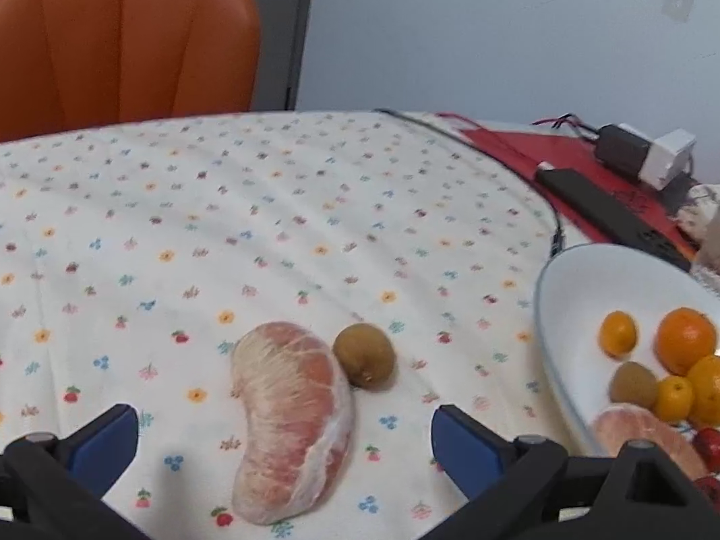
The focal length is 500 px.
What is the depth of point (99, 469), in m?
0.113
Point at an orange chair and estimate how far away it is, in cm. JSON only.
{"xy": [121, 38], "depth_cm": 76.2}
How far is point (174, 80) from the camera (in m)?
0.804
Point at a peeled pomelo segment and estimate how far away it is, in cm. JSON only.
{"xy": [293, 422], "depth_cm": 17.9}
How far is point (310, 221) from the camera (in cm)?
31.0
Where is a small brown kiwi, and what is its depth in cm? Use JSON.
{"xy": [364, 356], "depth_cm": 20.5}
